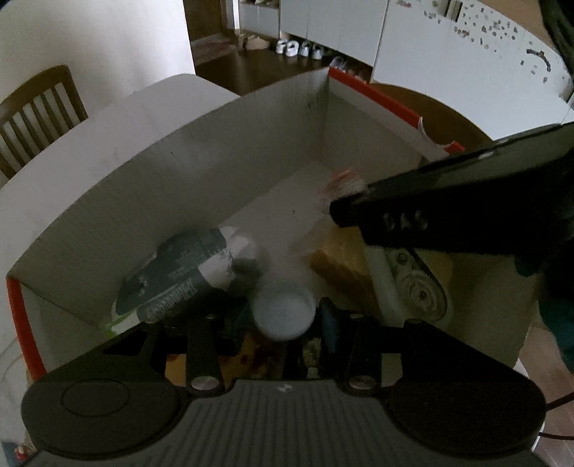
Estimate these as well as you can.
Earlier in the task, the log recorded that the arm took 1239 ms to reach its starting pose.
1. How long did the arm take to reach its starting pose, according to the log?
The arm took 1239 ms to reach its starting pose.
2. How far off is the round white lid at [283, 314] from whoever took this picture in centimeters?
13.8
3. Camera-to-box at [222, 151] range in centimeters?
17.6
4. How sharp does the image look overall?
It looks somewhat soft and grainy rather than crisp.
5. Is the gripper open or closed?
It looks open
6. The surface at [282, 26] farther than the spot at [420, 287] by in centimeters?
166.7
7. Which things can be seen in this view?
A box of assorted items, a white table, a wooden chair, shoes and black gripper parts
